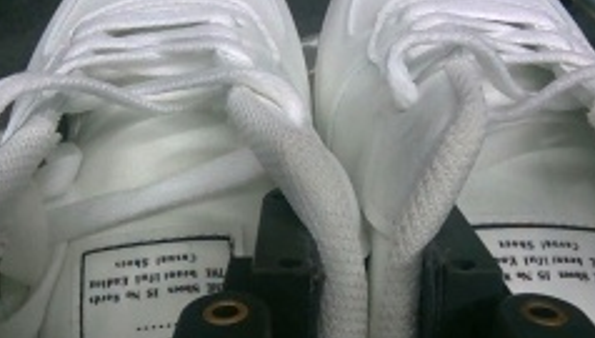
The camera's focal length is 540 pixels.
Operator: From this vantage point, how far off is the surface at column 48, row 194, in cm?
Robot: 13.7 centimeters
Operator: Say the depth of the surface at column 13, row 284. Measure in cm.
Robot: 12.0 centimeters
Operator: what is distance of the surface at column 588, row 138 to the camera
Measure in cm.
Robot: 15.7 centimeters
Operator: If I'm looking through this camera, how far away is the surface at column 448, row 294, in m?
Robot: 0.078 meters
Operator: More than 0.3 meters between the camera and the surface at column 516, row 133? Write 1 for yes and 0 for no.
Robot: 0
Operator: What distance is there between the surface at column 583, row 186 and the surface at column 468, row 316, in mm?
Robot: 90 millimeters
